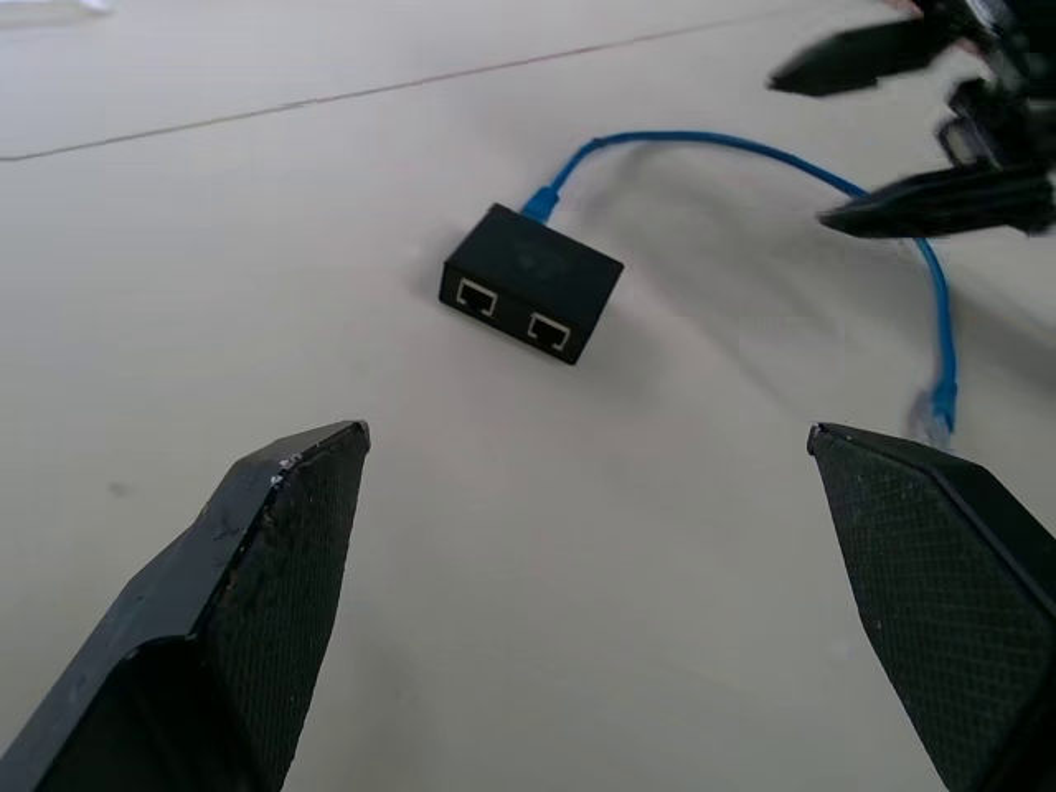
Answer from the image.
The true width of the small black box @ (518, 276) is 5.2 centimeters.
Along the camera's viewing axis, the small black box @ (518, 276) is 21.8 centimeters out.
